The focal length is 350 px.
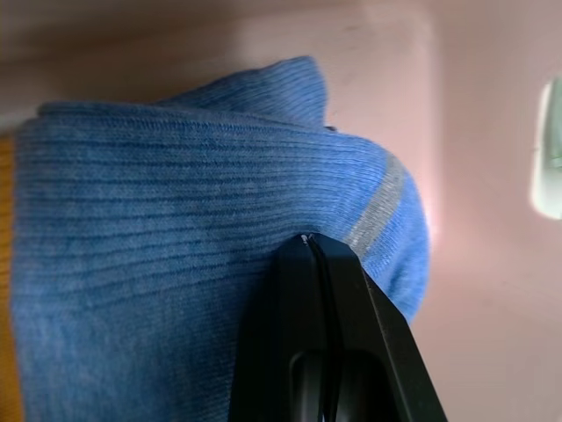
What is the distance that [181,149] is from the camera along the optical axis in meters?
0.072

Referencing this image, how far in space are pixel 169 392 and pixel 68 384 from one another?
0.020 m

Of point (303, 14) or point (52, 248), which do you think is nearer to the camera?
point (52, 248)

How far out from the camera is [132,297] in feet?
0.228

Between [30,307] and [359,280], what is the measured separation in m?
0.063

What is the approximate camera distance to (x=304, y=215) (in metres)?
0.096

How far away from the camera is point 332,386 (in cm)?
6.0

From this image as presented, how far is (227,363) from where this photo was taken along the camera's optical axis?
0.267 feet

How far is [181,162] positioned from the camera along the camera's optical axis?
73mm

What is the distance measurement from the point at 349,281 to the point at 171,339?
0.041 m

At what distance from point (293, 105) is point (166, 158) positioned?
5.9 centimetres

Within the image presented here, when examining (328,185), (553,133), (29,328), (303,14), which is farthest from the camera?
(553,133)

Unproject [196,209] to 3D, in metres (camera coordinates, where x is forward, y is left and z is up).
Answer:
(0.076, 0.018, 0.000)

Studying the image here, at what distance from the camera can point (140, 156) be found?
0.223ft

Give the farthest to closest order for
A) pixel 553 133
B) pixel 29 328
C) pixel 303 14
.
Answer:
pixel 553 133 → pixel 303 14 → pixel 29 328

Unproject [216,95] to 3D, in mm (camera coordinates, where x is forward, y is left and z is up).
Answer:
(99, 18, 33)

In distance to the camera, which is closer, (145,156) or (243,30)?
(145,156)

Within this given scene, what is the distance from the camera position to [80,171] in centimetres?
6.2

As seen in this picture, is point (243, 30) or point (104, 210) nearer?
point (104, 210)

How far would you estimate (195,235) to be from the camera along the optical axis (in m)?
0.076

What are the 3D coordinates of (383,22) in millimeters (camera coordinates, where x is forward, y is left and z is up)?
(164, -50, 90)

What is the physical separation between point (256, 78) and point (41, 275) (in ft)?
0.256
